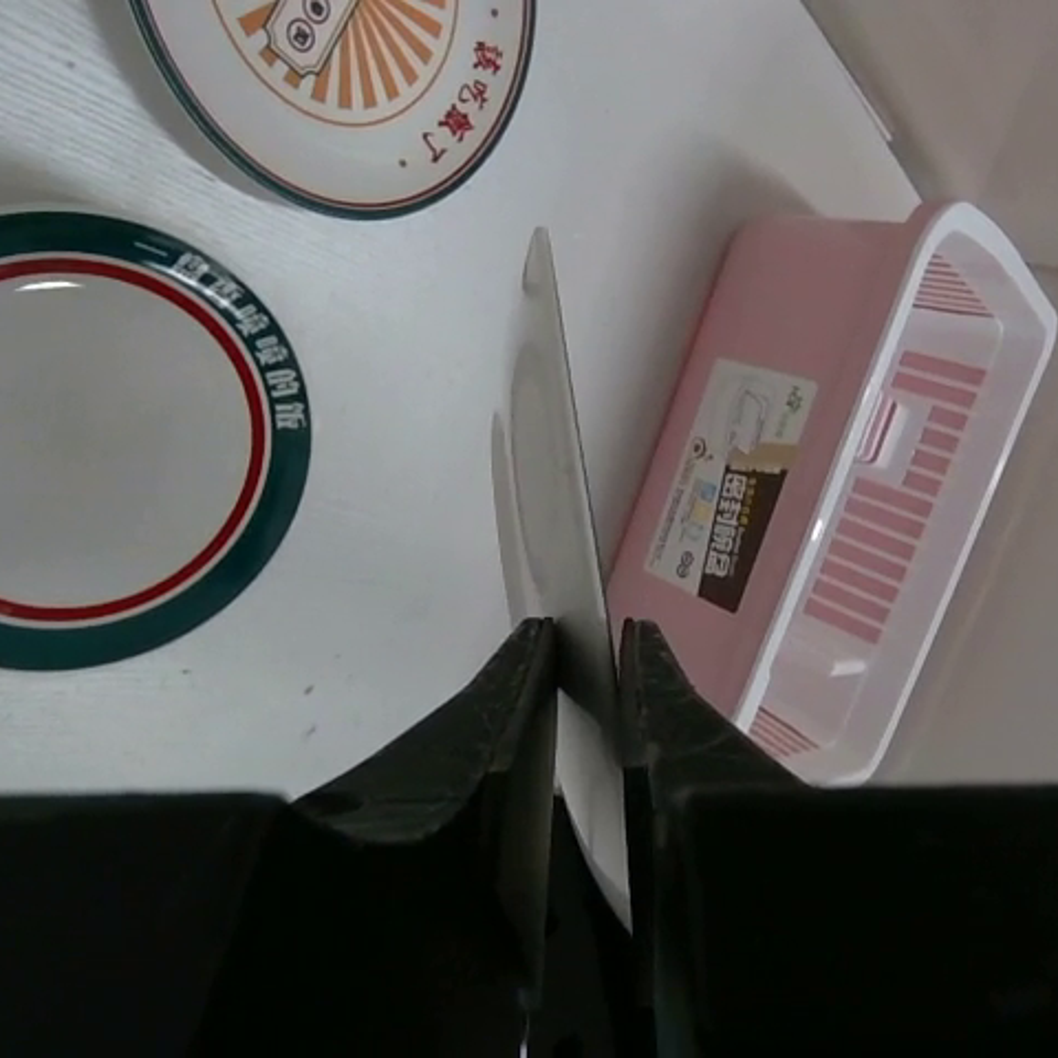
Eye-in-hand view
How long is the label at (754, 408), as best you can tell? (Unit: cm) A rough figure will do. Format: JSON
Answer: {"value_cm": 15}
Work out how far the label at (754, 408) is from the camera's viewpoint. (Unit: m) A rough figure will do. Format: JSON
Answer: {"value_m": 0.54}
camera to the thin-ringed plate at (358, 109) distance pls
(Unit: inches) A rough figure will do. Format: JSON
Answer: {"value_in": 14}
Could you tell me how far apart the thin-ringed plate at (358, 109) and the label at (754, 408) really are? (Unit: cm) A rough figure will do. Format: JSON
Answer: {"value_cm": 29}
